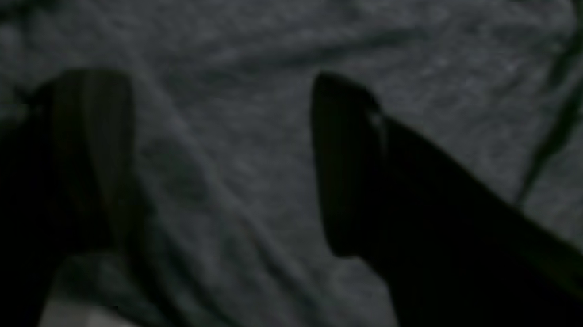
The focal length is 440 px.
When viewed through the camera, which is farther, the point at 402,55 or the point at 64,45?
the point at 402,55

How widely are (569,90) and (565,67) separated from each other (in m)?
0.011

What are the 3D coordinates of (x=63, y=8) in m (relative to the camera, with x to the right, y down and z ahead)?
(-0.071, -0.048, 0.123)

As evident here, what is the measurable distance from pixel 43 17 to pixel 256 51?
7.1cm

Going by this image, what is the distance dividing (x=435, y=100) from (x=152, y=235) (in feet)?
0.408

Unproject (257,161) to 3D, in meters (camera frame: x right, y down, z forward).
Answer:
(-0.012, -0.001, 0.149)

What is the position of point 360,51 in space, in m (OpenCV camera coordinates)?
(0.026, -0.043, 0.172)

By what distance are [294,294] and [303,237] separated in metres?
0.019

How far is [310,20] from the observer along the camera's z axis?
0.537 ft

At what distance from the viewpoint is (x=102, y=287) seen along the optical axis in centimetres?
13.3

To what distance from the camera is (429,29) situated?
7.34 inches

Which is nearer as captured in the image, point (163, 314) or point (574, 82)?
point (163, 314)

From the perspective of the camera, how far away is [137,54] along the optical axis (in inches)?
5.20

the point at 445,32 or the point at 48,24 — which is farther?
the point at 445,32

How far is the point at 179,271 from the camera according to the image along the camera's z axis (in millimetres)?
129

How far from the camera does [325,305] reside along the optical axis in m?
0.147

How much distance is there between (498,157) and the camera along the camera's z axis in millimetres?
197

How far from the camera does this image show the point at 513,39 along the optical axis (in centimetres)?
20.4

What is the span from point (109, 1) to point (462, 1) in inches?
5.76

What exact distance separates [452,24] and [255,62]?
91 mm

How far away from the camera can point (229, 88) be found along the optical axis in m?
0.146
